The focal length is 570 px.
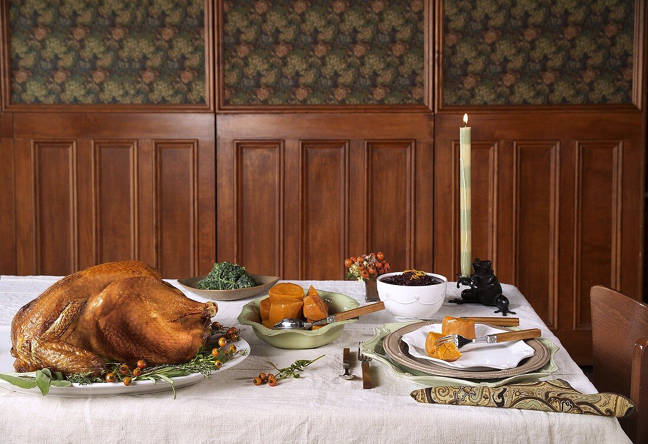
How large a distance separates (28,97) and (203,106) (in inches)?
37.9

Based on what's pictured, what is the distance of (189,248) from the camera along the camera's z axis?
313 centimetres

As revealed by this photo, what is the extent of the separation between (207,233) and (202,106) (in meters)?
0.69

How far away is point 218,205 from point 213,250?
0.81 feet

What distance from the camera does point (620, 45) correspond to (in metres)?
2.99

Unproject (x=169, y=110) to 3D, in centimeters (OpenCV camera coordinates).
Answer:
(-83, -60, 304)

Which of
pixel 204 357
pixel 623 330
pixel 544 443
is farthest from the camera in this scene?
pixel 623 330

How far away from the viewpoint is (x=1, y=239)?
3135 mm

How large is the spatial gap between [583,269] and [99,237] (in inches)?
105

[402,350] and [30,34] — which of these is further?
[30,34]

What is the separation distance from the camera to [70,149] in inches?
122

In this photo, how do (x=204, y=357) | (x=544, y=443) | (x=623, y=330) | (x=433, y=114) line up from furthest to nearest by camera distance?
(x=433, y=114), (x=623, y=330), (x=204, y=357), (x=544, y=443)

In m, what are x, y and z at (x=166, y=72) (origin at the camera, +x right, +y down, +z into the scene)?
(-0.85, -0.80, 3.05)

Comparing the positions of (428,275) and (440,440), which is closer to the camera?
(440,440)

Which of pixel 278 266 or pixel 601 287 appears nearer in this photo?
pixel 601 287

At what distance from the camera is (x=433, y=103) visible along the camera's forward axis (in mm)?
3012

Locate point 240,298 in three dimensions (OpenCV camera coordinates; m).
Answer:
(-0.22, 0.20, 1.48)

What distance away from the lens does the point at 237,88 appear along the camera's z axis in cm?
305

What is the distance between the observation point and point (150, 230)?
10.2ft

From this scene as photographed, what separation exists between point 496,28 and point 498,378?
8.37 ft

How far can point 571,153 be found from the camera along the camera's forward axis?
3020 mm

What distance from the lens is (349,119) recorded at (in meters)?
3.03

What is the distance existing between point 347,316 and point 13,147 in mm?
2699
